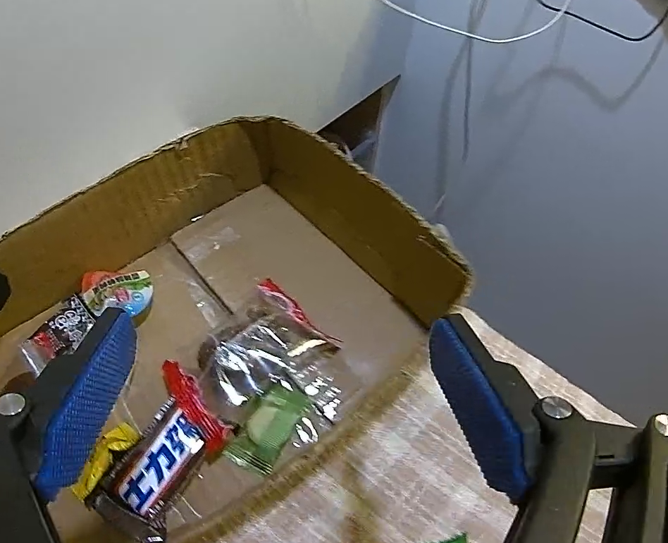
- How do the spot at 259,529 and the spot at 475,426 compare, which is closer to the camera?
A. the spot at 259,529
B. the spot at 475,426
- B. the spot at 475,426
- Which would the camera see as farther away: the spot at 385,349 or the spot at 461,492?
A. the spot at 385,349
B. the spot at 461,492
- A. the spot at 385,349
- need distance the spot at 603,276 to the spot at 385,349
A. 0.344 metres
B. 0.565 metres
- B. 0.565 metres
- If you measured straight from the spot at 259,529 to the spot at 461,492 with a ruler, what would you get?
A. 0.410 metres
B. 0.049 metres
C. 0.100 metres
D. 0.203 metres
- C. 0.100 metres
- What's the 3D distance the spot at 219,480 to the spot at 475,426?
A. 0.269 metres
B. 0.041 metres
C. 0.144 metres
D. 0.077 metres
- C. 0.144 metres
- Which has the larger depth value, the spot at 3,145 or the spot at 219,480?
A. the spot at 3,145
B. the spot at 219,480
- A. the spot at 3,145
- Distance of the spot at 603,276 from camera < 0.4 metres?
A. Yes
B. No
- B. No
